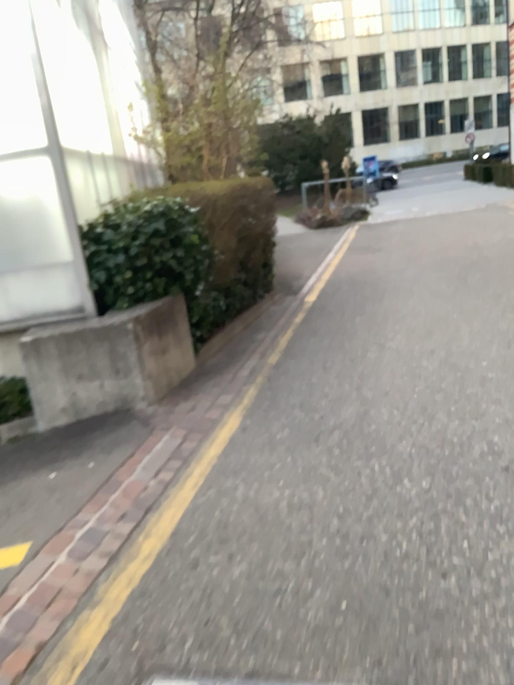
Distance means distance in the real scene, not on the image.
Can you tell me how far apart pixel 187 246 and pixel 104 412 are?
1472 millimetres

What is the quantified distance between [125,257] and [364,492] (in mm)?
2429

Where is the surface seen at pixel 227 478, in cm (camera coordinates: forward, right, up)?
(296, -14, -74)

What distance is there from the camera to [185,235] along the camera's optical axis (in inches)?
182

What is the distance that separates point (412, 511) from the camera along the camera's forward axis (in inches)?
95.9

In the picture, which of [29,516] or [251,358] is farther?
[251,358]

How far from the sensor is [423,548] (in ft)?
7.17

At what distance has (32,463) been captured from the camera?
11.3 ft

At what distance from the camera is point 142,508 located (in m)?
2.78

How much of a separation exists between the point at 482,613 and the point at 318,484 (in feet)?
3.42

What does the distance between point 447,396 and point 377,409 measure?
0.44 meters

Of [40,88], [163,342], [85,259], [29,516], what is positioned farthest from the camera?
[163,342]

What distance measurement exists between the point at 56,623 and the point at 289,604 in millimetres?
831

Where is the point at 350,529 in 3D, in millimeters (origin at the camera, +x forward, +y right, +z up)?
(2365, 388, -798)

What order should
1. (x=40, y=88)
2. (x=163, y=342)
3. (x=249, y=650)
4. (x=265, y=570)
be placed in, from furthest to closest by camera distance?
(x=163, y=342)
(x=40, y=88)
(x=265, y=570)
(x=249, y=650)

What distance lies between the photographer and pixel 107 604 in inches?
83.1

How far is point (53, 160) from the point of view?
380cm

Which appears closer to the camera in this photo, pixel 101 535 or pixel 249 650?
pixel 249 650

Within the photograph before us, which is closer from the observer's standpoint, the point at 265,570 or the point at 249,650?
the point at 249,650

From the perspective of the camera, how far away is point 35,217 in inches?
154

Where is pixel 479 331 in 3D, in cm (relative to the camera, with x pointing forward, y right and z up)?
(463, 179, 3)

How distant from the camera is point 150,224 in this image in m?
4.27

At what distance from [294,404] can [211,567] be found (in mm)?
1714
